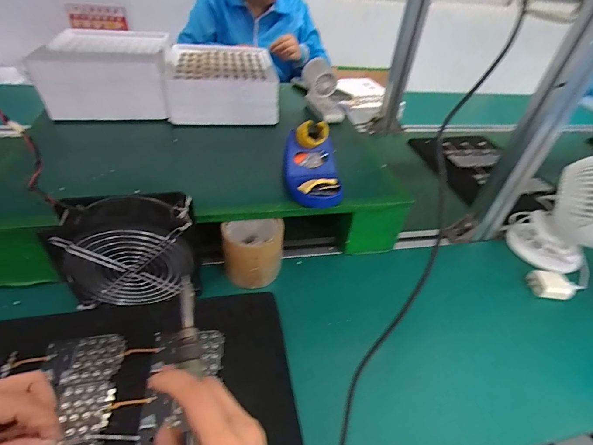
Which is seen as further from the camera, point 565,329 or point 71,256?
point 565,329

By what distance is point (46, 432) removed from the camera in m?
0.247

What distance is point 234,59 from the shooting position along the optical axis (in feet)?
2.173

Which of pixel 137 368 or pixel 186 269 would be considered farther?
pixel 186 269

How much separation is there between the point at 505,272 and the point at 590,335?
0.135m

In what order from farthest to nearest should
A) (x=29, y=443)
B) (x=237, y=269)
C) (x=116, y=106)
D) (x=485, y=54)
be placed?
(x=485, y=54)
(x=116, y=106)
(x=237, y=269)
(x=29, y=443)

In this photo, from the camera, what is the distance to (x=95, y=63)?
0.543m

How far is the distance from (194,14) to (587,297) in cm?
101.0

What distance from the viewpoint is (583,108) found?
1232 mm

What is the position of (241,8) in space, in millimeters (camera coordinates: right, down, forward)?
(-151, -588, 901)

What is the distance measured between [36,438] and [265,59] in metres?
0.652

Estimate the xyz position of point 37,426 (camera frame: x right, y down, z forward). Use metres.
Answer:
(-0.195, 0.153, 0.246)

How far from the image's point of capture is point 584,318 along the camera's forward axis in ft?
1.642

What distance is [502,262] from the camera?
56.1 centimetres

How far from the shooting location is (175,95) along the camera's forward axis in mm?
601

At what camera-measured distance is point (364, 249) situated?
546 millimetres

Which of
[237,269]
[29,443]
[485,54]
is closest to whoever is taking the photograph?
[29,443]

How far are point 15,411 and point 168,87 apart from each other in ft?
1.685

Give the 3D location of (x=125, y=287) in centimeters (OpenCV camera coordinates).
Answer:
(-21.7, 8.3, 41.6)

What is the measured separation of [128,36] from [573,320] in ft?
3.217

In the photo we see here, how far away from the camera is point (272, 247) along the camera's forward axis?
17.14 inches

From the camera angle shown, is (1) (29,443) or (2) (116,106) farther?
(2) (116,106)

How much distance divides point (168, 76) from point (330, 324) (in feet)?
1.665
